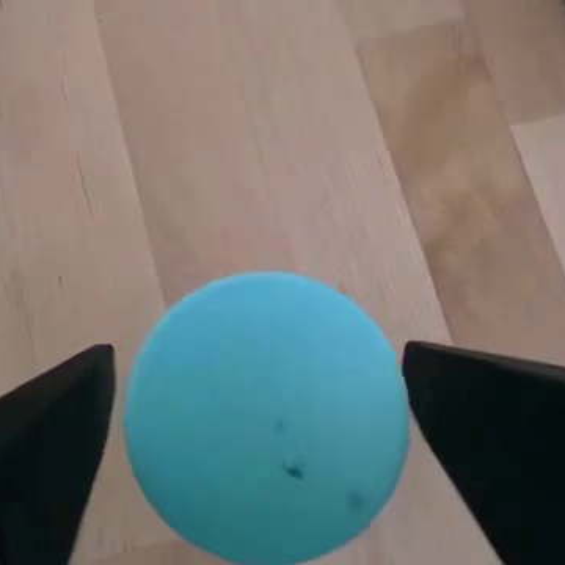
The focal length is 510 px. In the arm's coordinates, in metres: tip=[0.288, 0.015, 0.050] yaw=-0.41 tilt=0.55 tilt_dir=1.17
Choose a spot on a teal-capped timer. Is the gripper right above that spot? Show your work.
Teal-capped timer: at (267, 402)
Going straight down, the gripper lands at: (268, 369)
Gap right in the picture ≈ -0.003 m
Gap up in the picture ≈ -0.006 m
Picture right, in the arm's axes = (cos(yaw), sin(yaw)) = (cos(-0.41), sin(-0.41)) = (0.917, -0.399)
Picture up, in the arm's axes = (-sin(yaw), cos(yaw)) = (0.399, 0.917)
Move = gap right · picture right + gap up · picture up = -0.003 · (0.917, -0.399) + (-0.006) · (0.399, 0.917) = (-0.005, -0.004) m
Target = tip + move = (0.288, 0.015) + (-0.005, -0.004) = (0.283, 0.011) m
Length of the move = √((-0.005)² + (-0.004)²) = 0.006 m
Lined up (within 0.02 m)? 0.006 < 0.02, so yes
